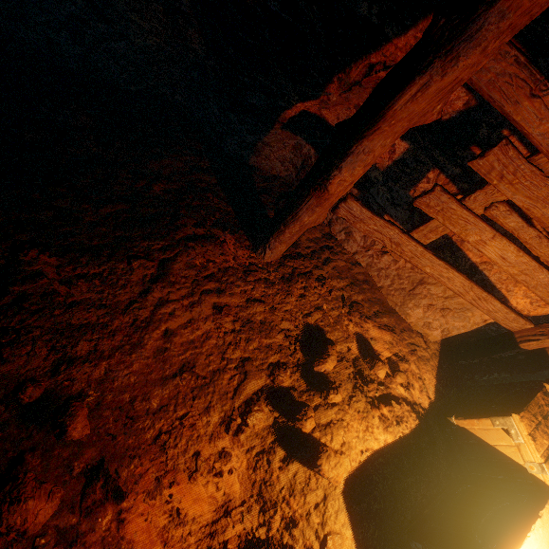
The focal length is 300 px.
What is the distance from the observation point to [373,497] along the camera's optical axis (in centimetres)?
263

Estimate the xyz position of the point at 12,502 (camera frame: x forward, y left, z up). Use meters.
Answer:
(1.60, 1.39, -1.21)

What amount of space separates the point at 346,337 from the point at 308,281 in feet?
2.54

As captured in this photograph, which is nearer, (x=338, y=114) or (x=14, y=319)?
(x=14, y=319)

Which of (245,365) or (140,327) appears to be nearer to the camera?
(140,327)

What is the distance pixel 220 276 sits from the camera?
118 inches

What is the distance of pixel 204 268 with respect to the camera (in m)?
2.88

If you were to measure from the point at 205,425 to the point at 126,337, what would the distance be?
937 millimetres

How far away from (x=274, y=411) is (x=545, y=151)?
2.77 metres

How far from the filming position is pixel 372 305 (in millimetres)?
3780

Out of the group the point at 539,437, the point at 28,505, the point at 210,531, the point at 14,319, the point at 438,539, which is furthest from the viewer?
the point at 539,437

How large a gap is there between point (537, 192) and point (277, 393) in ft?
8.49

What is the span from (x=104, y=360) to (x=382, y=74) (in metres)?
2.98

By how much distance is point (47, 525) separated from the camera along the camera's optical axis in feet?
5.80

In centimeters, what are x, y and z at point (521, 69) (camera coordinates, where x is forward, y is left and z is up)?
(166, -136, 112)

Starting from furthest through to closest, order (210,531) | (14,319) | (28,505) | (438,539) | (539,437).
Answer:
1. (539,437)
2. (438,539)
3. (210,531)
4. (14,319)
5. (28,505)

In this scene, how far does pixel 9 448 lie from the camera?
181cm

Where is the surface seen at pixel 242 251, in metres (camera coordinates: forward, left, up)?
(3.26, 0.35, 0.24)

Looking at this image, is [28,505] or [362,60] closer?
[28,505]

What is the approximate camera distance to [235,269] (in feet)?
10.2

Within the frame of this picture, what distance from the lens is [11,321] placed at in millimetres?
2029

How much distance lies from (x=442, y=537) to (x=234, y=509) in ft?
5.88

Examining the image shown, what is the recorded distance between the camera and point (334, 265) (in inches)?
149
